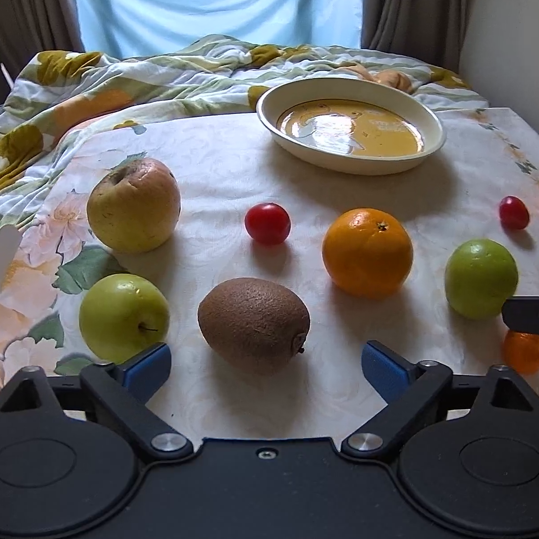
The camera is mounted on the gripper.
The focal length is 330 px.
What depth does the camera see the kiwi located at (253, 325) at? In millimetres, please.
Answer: approx. 159 mm
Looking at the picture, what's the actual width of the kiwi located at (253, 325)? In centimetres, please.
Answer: approx. 5.6 cm
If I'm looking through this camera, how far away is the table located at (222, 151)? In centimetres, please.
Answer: approx. 31.8 cm
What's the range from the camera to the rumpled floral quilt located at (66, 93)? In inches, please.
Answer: approx. 30.4 in
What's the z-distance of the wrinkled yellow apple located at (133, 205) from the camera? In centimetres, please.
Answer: approx. 19.8 cm
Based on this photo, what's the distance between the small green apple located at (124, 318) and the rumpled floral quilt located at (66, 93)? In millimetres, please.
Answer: approx. 991 mm
